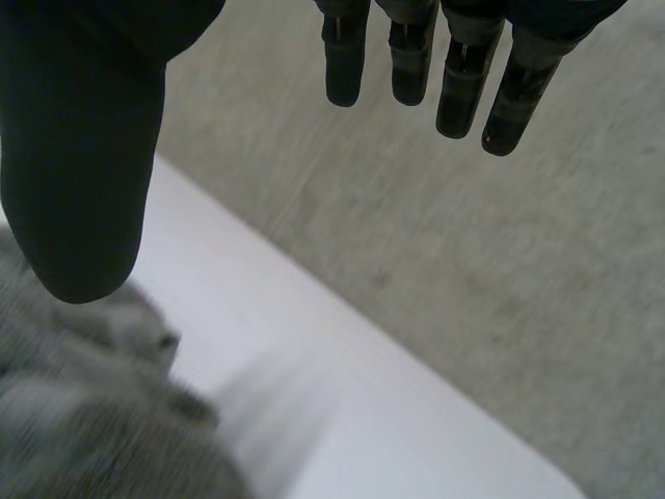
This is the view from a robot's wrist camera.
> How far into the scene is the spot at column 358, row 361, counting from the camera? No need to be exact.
0.57 m.
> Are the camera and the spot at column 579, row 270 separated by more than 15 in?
Yes.
